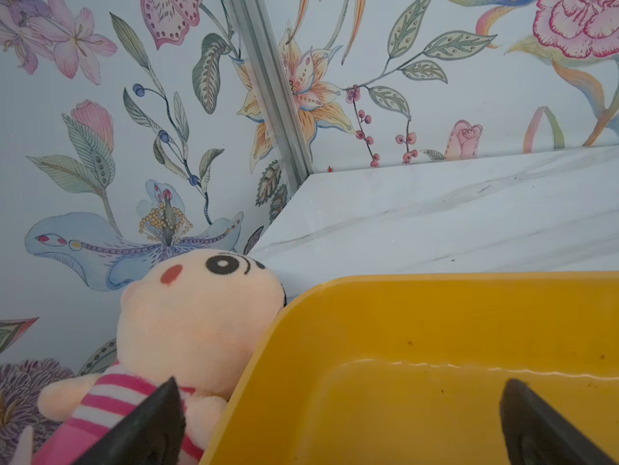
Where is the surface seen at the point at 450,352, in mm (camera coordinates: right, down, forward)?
(82, 64, 182)

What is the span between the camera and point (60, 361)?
296mm

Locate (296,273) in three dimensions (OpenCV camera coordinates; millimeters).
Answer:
(-11, 39, 346)

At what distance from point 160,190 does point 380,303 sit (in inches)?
11.40

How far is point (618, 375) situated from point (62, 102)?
42.3 centimetres

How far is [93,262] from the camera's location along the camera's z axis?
31.7cm

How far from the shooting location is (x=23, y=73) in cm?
27.0

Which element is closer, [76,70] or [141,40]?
[76,70]

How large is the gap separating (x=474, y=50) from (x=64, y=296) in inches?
20.35

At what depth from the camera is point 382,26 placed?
0.433m

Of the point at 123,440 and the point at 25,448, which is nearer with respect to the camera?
the point at 123,440

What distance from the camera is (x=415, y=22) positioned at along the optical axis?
0.414 meters

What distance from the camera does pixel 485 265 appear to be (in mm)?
270

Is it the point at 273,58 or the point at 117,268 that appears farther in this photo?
the point at 273,58

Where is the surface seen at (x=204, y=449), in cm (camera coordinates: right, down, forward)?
(-5.2, 10.3, 17.8)

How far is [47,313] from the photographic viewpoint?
28.7 centimetres

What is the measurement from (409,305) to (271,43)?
455 millimetres

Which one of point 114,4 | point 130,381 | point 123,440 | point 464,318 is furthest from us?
point 114,4

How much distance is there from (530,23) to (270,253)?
0.415 m

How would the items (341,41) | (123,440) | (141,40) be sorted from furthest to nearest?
(341,41)
(141,40)
(123,440)

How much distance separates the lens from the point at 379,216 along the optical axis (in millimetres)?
383

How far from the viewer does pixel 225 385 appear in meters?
0.211

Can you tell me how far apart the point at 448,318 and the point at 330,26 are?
17.17 inches
